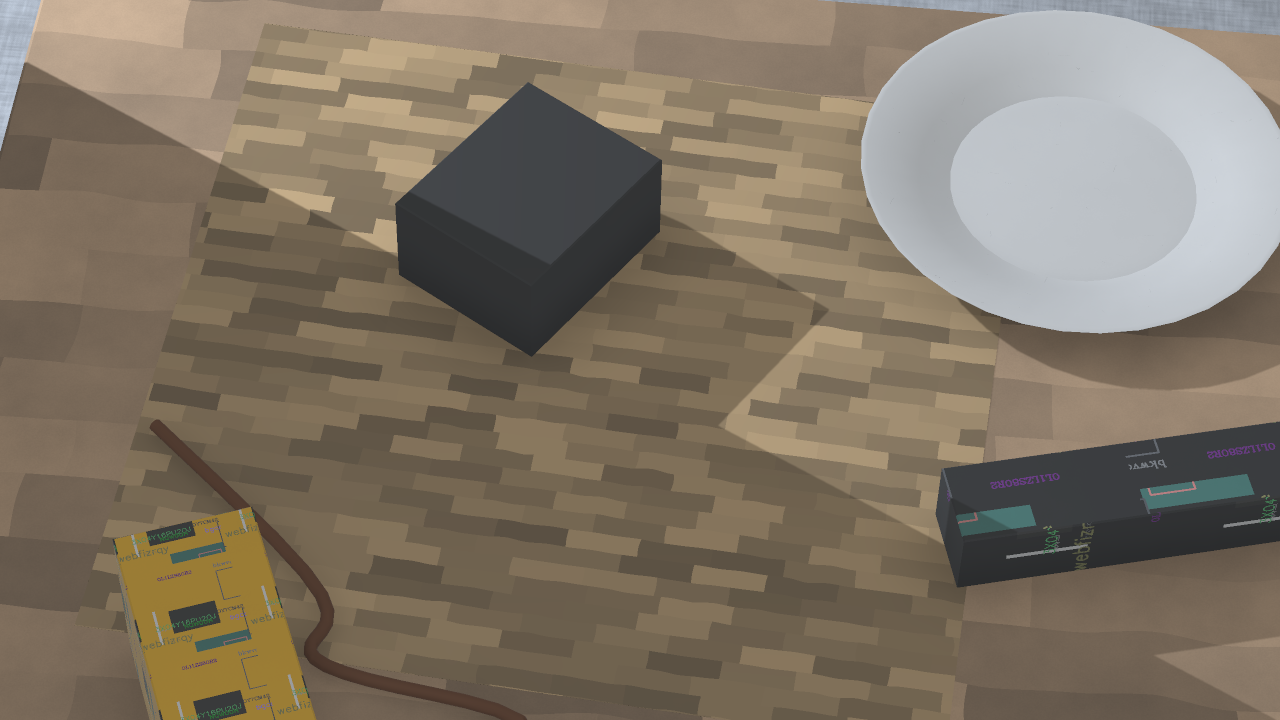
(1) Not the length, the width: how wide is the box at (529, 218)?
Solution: I'd put it at 0.13 meters.
